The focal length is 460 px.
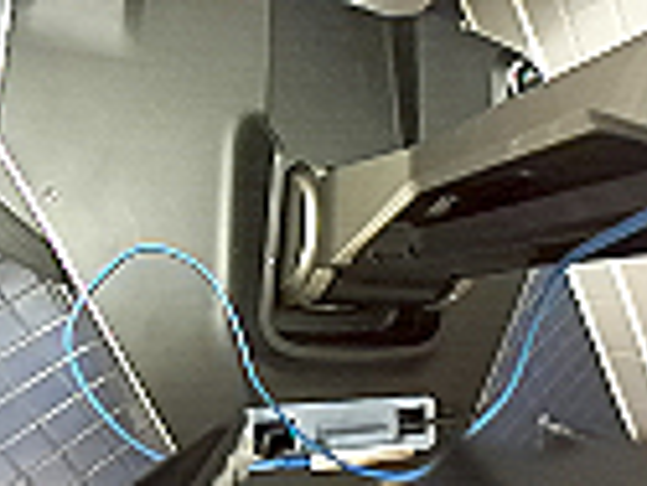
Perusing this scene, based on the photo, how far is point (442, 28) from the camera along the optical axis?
0.589 metres

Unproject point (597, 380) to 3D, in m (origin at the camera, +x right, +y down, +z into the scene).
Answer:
(0.690, 0.346, 1.184)

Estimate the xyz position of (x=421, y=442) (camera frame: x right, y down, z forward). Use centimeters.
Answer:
(10.2, 20.6, 47.8)

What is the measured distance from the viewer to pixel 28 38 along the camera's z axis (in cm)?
36.3

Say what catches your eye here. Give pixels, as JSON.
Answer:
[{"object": "looping blue cable", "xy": [152, 250]}]

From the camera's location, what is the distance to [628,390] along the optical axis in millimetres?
1254

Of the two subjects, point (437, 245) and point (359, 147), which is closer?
point (437, 245)

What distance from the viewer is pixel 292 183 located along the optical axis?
1.295 ft

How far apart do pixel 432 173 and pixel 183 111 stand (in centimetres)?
24.3

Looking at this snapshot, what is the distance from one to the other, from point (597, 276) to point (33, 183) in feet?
4.014

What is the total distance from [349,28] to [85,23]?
1.022 feet

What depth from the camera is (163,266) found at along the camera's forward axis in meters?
0.380

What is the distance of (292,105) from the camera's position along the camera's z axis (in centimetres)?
50.6

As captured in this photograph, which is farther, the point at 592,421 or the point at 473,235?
the point at 592,421

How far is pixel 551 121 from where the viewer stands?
0.721ft

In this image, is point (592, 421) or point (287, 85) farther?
point (592, 421)

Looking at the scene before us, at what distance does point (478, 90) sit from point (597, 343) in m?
0.931

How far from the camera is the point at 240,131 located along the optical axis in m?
0.433
